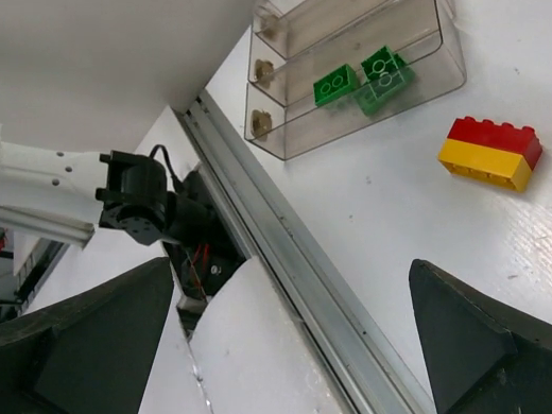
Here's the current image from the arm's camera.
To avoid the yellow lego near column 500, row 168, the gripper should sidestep left.
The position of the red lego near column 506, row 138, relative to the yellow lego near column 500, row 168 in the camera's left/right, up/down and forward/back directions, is 0.7 cm to the right, 2.3 cm up and 0.4 cm forward.
